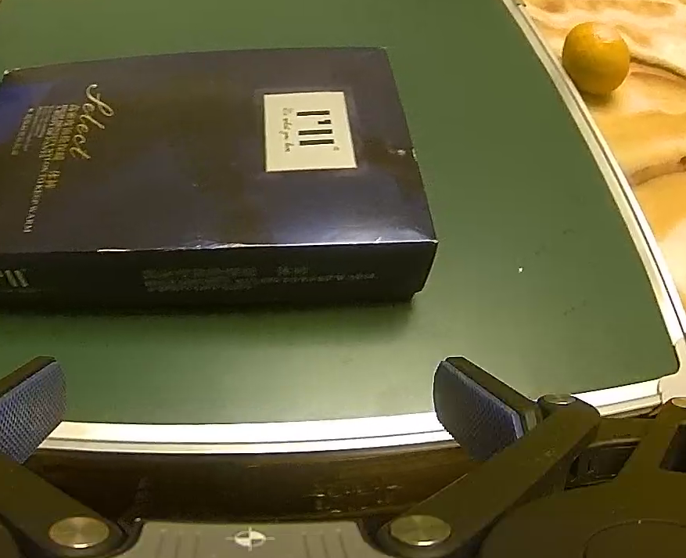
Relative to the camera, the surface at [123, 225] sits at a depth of 28.2 centimeters.
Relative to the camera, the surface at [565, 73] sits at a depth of 47.7 centimeters.
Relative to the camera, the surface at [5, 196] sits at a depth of 28.5 centimeters.
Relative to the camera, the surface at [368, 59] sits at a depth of 36.9 centimeters.
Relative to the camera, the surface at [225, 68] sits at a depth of 35.5 centimeters.
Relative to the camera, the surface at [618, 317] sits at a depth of 34.7 centimeters.
